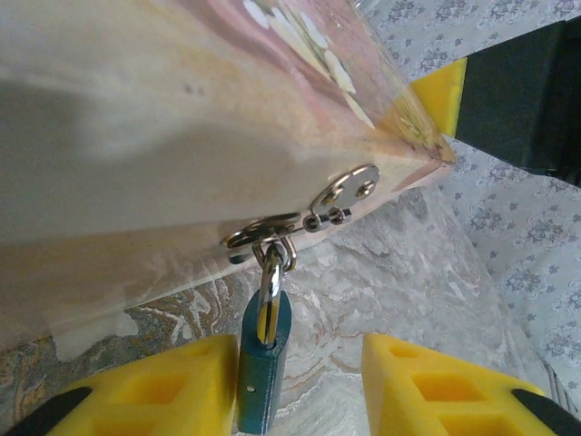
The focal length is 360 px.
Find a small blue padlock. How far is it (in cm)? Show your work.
Pixel: (267, 320)
Endpoints: (241, 335), (287, 342)
Span in the image = √((287 - 241)² + (342 - 335)²) = 47 px
Actual span ≈ 1.1 cm
Depth = focal length · actual span / span in the image = 360 · 1.1 / 47 = 8.4 cm
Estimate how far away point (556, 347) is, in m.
0.57
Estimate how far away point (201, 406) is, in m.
0.06
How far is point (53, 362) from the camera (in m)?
0.08
